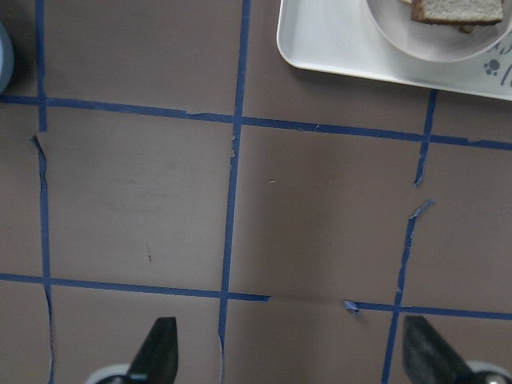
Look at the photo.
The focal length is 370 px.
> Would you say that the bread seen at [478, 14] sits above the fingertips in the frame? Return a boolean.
True.
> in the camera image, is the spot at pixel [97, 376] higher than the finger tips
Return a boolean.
False.
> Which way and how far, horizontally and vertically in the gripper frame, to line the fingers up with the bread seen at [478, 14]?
22.0 centimeters to the right, 22.0 centimeters up.
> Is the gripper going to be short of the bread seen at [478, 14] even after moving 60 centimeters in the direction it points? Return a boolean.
False
